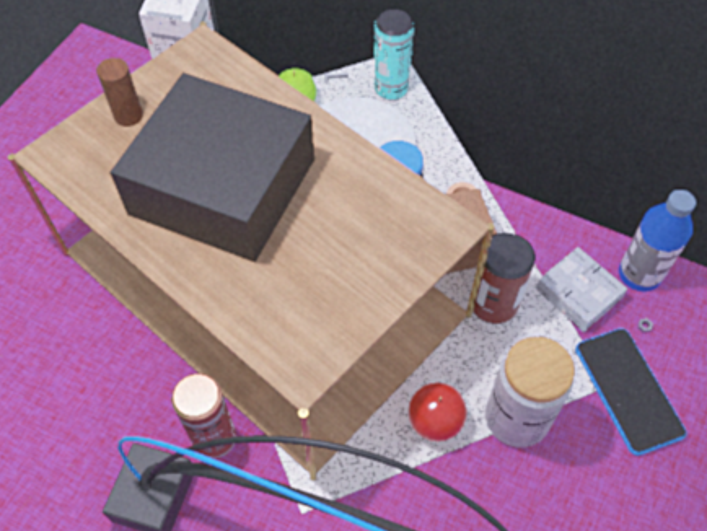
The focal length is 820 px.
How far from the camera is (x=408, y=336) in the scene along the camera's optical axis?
104.0 centimetres

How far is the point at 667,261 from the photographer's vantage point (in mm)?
1020

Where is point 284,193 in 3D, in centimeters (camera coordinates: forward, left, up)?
(87.7, 7.4, 7.7)

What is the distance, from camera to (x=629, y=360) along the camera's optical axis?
1020 mm

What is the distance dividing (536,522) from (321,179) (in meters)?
0.462

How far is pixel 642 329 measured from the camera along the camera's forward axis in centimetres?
104.8

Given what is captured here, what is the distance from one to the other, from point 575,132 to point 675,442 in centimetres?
72.4

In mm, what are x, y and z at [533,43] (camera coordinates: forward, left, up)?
(1413, -309, 381)

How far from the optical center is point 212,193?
820 millimetres

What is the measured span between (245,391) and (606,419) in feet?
1.461

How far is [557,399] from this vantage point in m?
0.860

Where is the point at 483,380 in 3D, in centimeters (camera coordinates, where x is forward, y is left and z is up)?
(101.5, -16.2, -14.4)

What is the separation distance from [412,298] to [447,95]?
33.84 inches

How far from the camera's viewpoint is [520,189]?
172.6 cm

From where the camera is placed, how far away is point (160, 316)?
1.056 m

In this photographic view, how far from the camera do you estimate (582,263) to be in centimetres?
107.4
